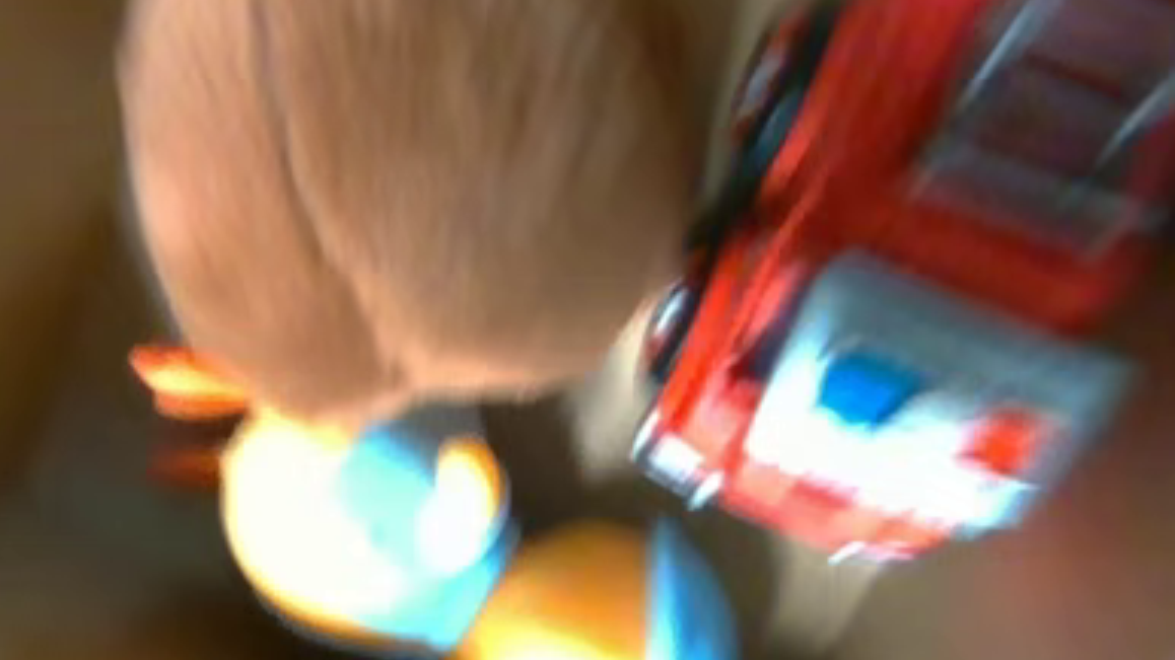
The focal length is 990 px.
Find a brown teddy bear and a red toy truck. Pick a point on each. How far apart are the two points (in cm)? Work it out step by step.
Brown teddy bear: pixel (415, 141), depth ≈ 12.4 cm
Red toy truck: pixel (978, 126), depth ≈ 13.3 cm
Gap in the image plane ≈ 7.6 cm
Depth gap = 13.3 - 12.4 = 0.9 cm
Straight-line distance = √(gap in the image plane² + depth gap²) = √(7.6² + 0.9²) = 7.7 cm
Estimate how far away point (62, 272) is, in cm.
19.6
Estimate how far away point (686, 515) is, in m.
0.211
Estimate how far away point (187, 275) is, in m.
0.134
